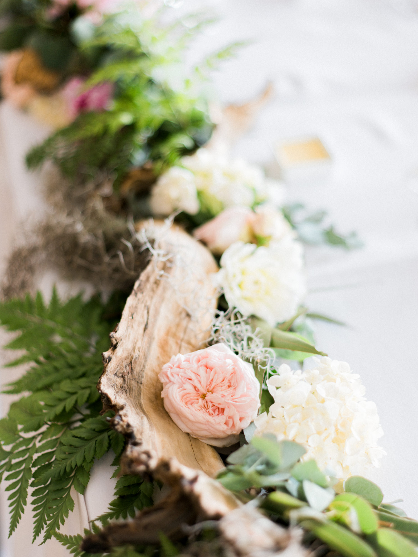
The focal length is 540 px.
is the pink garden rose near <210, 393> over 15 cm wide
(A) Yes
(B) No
(B)

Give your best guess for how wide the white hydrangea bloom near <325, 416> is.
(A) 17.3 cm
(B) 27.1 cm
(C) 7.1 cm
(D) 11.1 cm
(D)

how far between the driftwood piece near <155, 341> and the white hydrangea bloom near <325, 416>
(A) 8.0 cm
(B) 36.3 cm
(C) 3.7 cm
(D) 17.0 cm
(D)

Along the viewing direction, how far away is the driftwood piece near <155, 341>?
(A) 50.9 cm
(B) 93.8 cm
(A)

